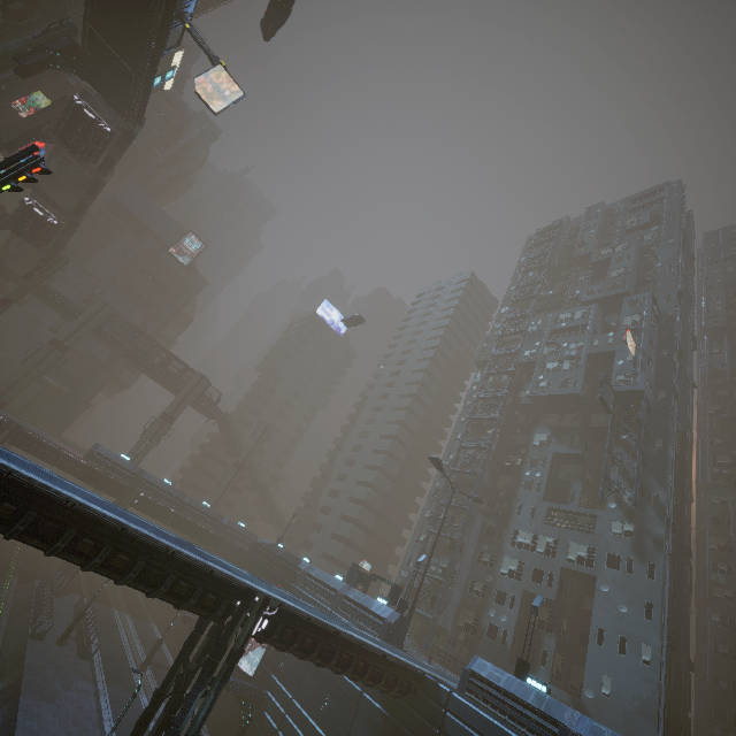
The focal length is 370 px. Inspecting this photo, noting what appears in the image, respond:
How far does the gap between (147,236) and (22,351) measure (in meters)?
30.0

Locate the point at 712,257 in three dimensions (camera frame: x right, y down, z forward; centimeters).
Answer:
(7008, -2258, 7488)

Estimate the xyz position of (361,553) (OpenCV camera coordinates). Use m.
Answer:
(-0.99, 29.07, 57.59)

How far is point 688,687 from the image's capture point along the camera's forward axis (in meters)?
30.5

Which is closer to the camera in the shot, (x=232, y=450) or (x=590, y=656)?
(x=590, y=656)

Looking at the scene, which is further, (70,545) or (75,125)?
(75,125)

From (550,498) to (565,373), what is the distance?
14.9 meters

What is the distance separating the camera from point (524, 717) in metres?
18.7

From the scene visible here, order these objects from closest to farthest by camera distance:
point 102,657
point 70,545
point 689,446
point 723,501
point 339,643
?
1. point 70,545
2. point 339,643
3. point 102,657
4. point 689,446
5. point 723,501

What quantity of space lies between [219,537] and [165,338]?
138ft

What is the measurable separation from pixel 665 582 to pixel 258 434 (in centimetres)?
5569

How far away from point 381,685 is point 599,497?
24993 mm

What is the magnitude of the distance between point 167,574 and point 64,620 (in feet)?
108

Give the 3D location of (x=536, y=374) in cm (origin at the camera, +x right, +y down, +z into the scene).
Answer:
(2180, 82, 4762)

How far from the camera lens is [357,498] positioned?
59375 millimetres

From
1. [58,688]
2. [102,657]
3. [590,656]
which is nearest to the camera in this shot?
[58,688]

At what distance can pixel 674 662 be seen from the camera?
29.9 meters

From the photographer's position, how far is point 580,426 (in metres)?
42.2

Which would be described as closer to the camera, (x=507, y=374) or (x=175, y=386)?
(x=507, y=374)

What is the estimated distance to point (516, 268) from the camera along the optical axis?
7312cm

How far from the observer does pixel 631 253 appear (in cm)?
5294

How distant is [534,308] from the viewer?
57.7m

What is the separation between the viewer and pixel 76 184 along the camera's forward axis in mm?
39656
